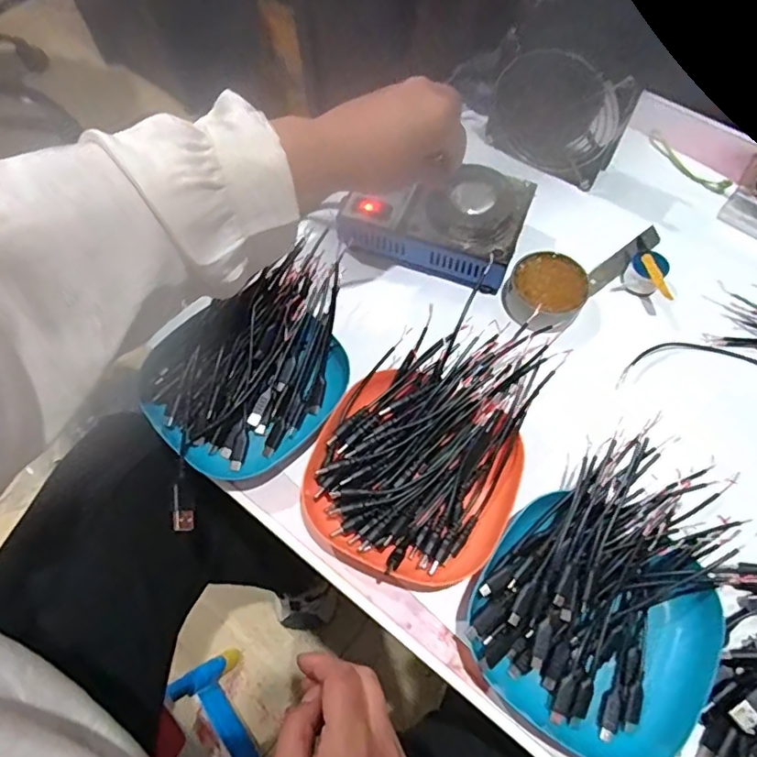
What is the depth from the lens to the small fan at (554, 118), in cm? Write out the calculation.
Edge pixels: (495, 82), (620, 139)
Actual size across the view: about 12.9 cm
Size in the image = sqrt((620 - 495)^2 + (139 - 82)^2) = 137 px
Focal length: about 550 px
Depth = focal length * actual size / size in the image = 550 * 12.9 / 137 = 51.8 cm
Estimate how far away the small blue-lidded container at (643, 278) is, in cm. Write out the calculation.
Edge pixels: (658, 253), (634, 295)
Actual size across the view: about 4.1 cm
Size in the image = sqrt((658 - 634)^2 + (295 - 253)^2) = 48 px
Depth = focal length * actual size / size in the image = 550 * 4.1 / 48 = 47.0 cm
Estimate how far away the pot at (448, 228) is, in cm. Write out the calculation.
Edge pixels: (345, 197), (514, 253)
Actual size across the view: about 15.1 cm
Size in the image = sqrt((514 - 345)^2 + (253 - 197)^2) = 178 px
Depth = focal length * actual size / size in the image = 550 * 15.1 / 178 = 46.7 cm
